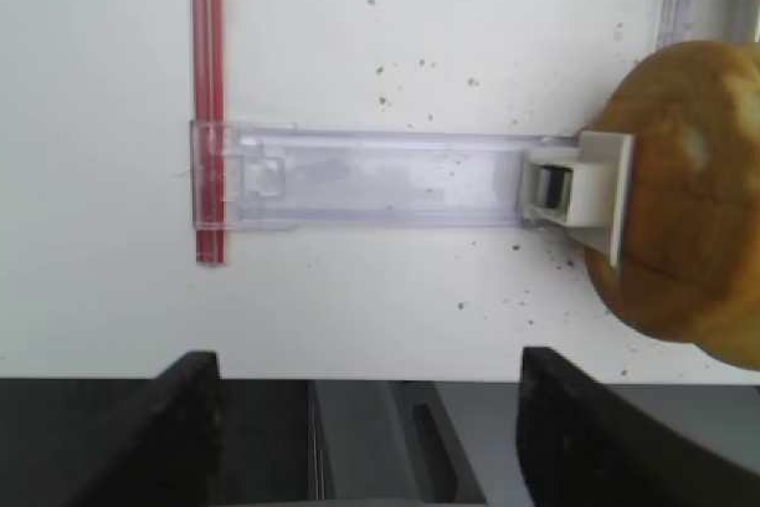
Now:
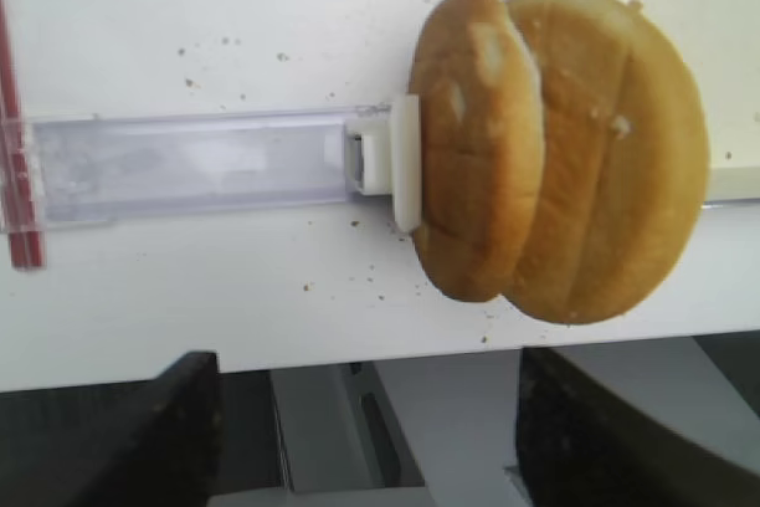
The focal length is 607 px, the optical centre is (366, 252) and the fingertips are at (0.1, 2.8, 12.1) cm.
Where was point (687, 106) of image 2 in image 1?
out of view
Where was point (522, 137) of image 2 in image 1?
out of view
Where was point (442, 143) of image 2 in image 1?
[665, 185]
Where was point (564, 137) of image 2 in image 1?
out of view
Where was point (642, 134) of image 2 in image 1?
out of view
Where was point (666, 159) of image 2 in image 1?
out of view
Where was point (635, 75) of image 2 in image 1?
out of view
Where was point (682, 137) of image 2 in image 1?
out of view
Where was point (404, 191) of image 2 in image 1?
[618, 227]
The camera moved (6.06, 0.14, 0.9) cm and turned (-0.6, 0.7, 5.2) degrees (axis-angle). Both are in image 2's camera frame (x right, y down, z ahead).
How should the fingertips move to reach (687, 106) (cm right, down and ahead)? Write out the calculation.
Match in image 1: out of view, so can't triangulate
Depth ≈ 13.9 cm
Right of the camera = (x − centre x) × depth ÷ focal length = (687 − 366) × 13.9 ÷ 607 = 7.4 cm
Down from the camera = (y − centre y) × depth ÷ focal length = (106 − 252) × 13.9 ÷ 607 = -3.3 cm
From the fingertips = (right, down, depth) − fingertips = (7.4, -3.3, 13.9) − (0.1, 2.8, 12.1) = (7.3, -6.1, 1.8) cm
Would the fingertips close on that exact spot? no
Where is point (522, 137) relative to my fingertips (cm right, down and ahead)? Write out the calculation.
Match in image 1: out of view, so can't triangulate
Depth ≈ 13.7 cm
Right of the camera = (x − centre x) × depth ÷ focal length = (522 − 366) × 13.7 ÷ 607 = 3.5 cm
Down from the camera = (y − centre y) × depth ÷ focal length = (137 − 252) × 13.7 ÷ 607 = -2.6 cm
From the fingertips = (right, down, depth) − fingertips = (3.5, -2.6, 13.7) − (0.1, 2.8, 12.1) = (3.4, -5.4, 1.6) cm
Would the fingertips close on that exact spot? no
